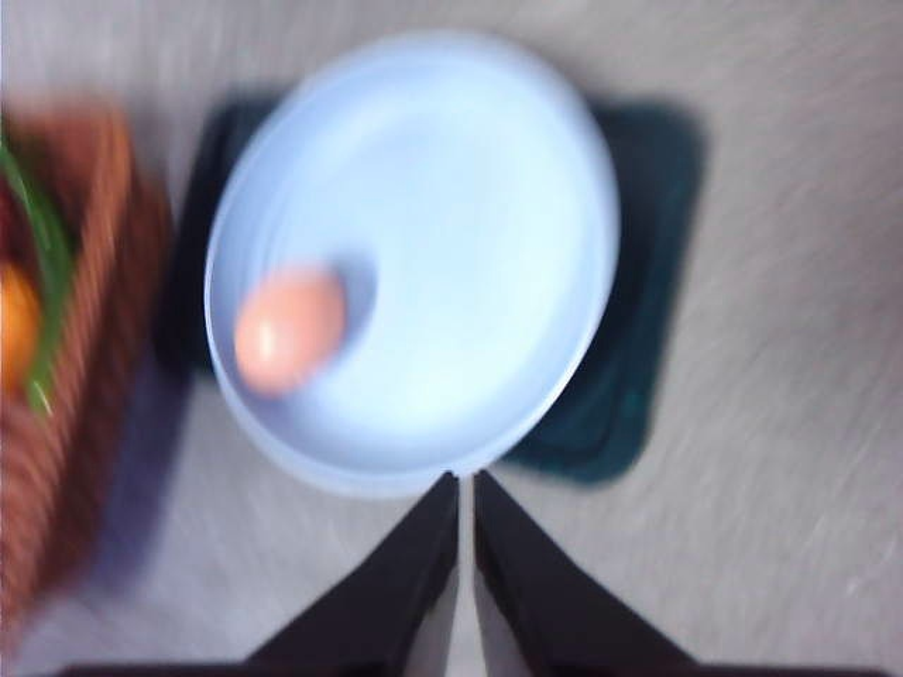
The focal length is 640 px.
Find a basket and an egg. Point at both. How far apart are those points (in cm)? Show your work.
Basket: pixel (58, 457), depth ~ 30.0 cm
Egg: pixel (289, 327), depth ~ 27.6 cm
Gap in the image plane ~ 12.9 cm
Depth gap = 30.0 - 27.6 = 2.4 cm
Distance = sqrt(gap in the image plane**2 + depth gap**2) = sqrt(12.9**2 + 2.4**2) = 13.1 cm
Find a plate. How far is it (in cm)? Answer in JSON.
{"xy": [438, 169], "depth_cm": 29.1}
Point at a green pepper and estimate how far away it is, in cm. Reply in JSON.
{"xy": [48, 232], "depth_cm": 36.2}
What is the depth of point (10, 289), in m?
0.35
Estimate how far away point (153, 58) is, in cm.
39.2
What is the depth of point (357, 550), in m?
0.29
